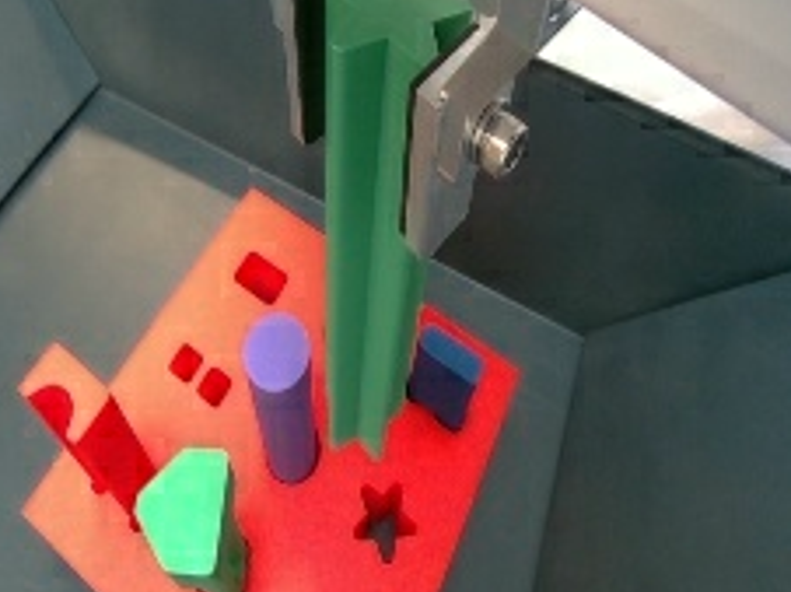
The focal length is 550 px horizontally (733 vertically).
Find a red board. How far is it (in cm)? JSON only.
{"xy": [309, 551], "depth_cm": 32.1}
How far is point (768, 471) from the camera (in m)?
0.295
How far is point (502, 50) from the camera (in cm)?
10.6
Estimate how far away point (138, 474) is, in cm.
30.0
